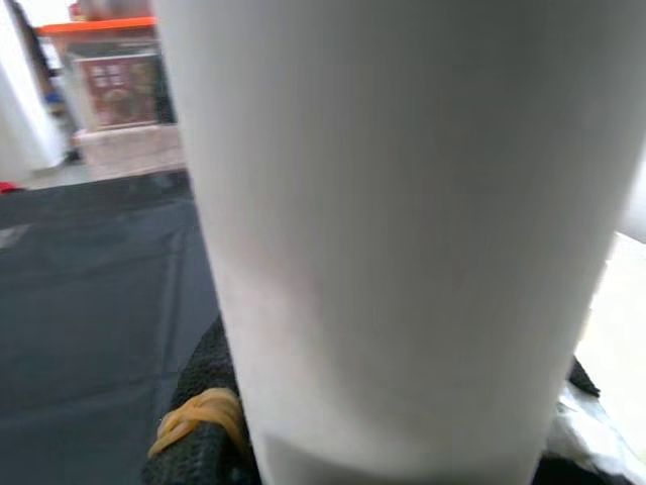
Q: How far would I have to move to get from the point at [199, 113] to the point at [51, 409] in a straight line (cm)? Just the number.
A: 36.5
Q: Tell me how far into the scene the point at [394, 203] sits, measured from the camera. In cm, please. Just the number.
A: 4.6
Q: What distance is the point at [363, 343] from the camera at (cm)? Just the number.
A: 5.5
